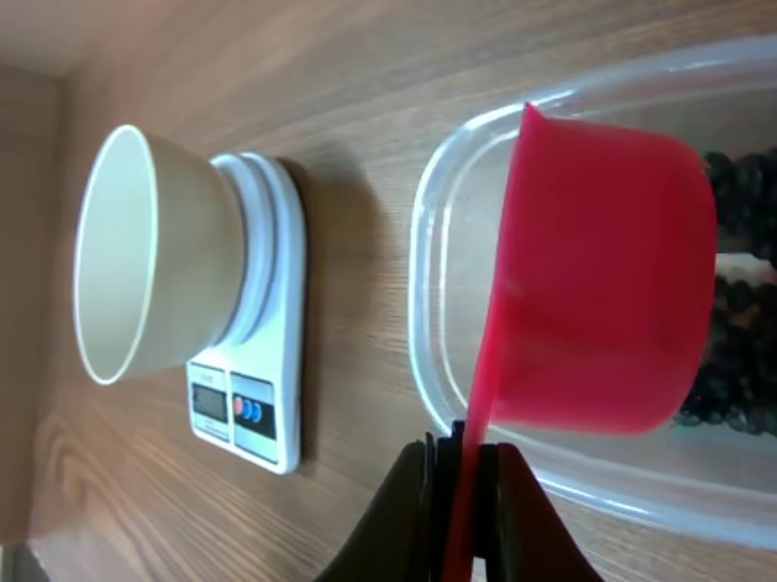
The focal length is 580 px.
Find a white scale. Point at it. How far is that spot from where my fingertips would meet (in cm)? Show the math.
Where the fingertips would meet: pixel (462, 472), depth: about 9.5 cm
White scale: pixel (242, 370), depth: about 40.8 cm
Forward = object depth - fingertip depth = 40.8 - 9.5 = 31.3 cm
Right of the fingertips: about -15.6 cm
Down from the fingertips: about 4.4 cm
Straight-line distance = sqrt(forward^2 + right^2 + down^2) = sqrt(31.3^2 + (-15.6)^2 + 4.4^2) = 35.2 cm
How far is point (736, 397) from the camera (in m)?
0.185
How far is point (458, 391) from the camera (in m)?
0.203
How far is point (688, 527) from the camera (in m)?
0.140
